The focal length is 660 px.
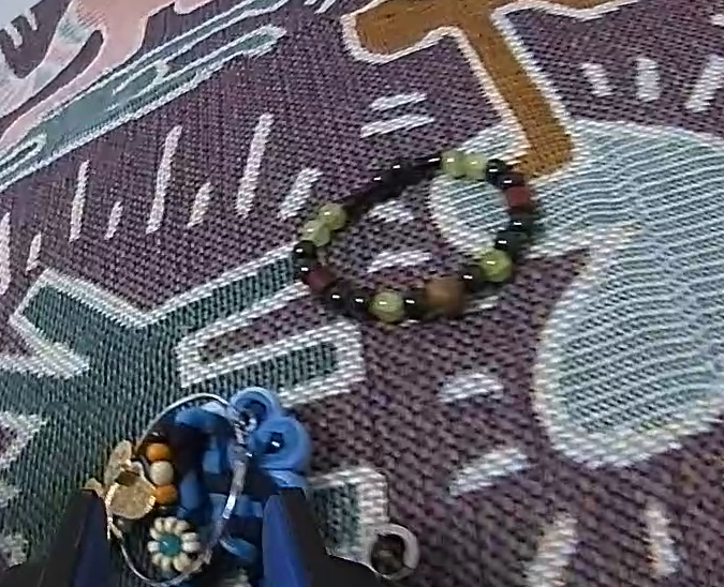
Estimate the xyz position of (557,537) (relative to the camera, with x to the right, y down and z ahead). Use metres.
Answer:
(0.043, 0.049, 0.129)

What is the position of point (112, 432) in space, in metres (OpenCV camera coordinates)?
(-0.073, 0.041, 0.182)

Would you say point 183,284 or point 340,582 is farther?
point 183,284

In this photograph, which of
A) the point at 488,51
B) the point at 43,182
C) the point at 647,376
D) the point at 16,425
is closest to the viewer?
the point at 647,376

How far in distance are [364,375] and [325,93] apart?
125 millimetres

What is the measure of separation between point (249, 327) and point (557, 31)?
0.154m

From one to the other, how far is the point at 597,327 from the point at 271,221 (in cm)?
11.0

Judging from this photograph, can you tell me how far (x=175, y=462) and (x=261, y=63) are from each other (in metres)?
0.189

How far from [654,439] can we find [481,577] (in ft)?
0.157

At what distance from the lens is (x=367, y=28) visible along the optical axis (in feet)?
0.855

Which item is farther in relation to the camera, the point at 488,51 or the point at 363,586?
the point at 488,51

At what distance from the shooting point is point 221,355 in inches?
7.35

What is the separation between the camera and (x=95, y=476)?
17.4 centimetres

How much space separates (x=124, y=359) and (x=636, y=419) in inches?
5.93

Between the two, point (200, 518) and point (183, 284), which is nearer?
point (200, 518)

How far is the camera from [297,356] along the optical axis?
0.178 meters

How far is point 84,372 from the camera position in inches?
7.91

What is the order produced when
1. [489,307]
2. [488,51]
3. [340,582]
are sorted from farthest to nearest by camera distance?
[488,51], [489,307], [340,582]

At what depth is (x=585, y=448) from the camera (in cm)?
13.8

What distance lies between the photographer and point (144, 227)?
0.236m

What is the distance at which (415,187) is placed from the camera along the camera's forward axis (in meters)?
0.201

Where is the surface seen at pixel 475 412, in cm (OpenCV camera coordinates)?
(2.7, 2.7, 15.2)

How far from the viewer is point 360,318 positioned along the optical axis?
0.585 feet
